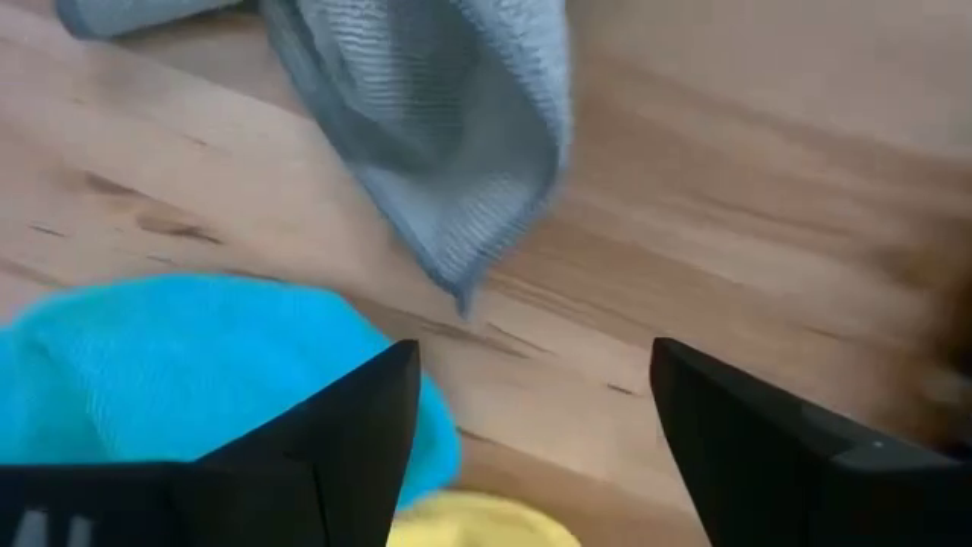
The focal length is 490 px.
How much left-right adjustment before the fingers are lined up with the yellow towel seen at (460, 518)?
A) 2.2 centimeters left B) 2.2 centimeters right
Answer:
A
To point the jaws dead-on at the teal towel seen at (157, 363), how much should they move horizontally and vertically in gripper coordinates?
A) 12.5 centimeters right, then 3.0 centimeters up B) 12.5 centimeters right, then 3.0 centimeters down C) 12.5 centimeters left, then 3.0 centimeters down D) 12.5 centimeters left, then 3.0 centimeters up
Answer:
C
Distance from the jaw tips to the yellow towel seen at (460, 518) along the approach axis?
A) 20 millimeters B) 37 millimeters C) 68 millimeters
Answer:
B
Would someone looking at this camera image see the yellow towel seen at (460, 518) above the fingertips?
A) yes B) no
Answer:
B
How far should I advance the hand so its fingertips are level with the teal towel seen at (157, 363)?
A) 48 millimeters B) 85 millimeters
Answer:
A
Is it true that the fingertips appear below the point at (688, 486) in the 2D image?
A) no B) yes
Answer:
A
